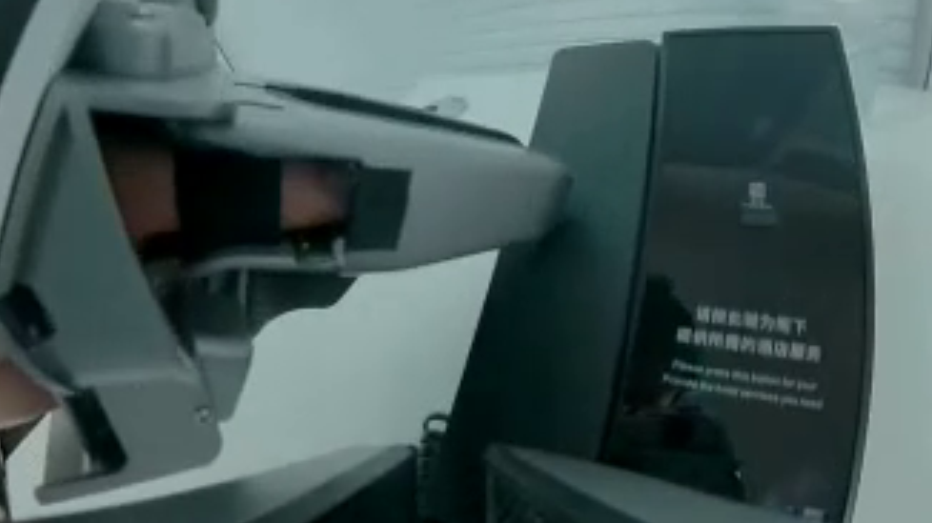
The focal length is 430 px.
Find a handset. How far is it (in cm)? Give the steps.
Pixel: (593, 238)
Endpoints: (496, 266), (631, 306)
Size in the image = √((631 - 496)² + (306 - 266)²) = 141 px
Physical size ≈ 4.6 cm
Distance from the camera = focal length × physical size / size in the image = 430 × 4.6 / 141 = 14.0 cm
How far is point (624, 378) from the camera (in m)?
0.117
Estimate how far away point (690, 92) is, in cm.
14.1
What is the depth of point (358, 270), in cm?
11.0
